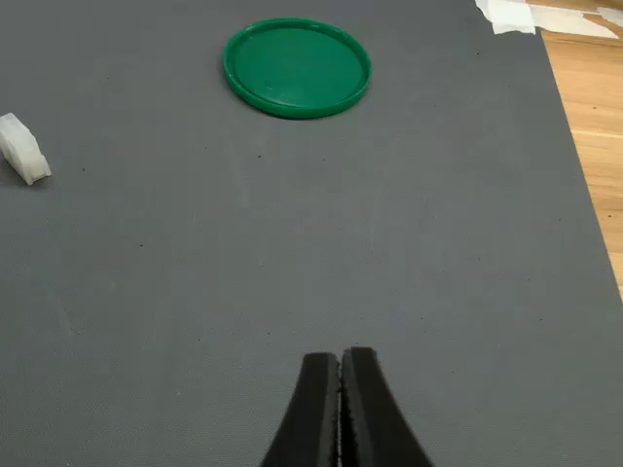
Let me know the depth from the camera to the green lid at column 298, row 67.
36.6 cm
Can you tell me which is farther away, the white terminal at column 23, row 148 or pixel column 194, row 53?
Pixel column 194, row 53
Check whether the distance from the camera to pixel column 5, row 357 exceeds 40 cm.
No
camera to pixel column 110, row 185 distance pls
29.1 cm
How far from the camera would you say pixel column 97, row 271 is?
26.1 cm
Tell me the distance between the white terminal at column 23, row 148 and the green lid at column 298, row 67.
16.4 cm
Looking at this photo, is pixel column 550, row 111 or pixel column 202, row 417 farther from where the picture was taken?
Pixel column 550, row 111
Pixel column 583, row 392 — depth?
24.8 cm
